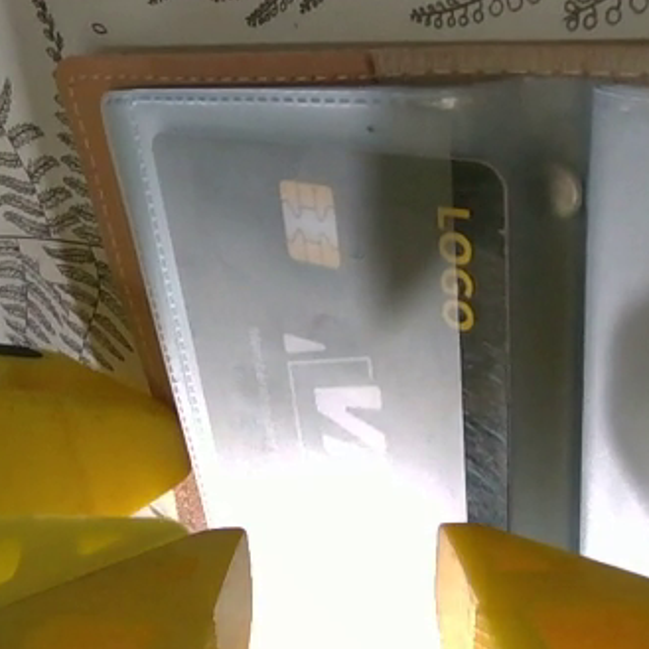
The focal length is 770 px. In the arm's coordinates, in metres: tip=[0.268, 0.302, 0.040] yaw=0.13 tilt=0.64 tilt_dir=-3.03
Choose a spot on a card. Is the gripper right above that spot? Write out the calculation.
Card: pixel (334, 320)
Going straight down, the gripper lands at: (420, 483)
Error right in the image ≈ -0.013 m
Error up in the image ≈ 0.022 m
Image right, in the arm's axes = (cos(yaw), sin(yaw)) = (cos(0.13), sin(0.13)) = (0.992, 0.130)
Image up, in the arm's axes = (-sin(yaw), cos(yaw)) = (-0.130, 0.992)
Move = error right * image right + error up * image up = -0.013 * (0.992, 0.130) + 0.022 * (-0.130, 0.992) = (-0.016, 0.020) m
Target = tip + move = (0.268, 0.302) + (-0.016, 0.020) = (0.252, 0.322) m
Length of the move = sqrt((-0.016)^2 + 0.020^2) = 0.026 m
Lined up (within 0.02 m)? 0.026 >= 0.02, so no
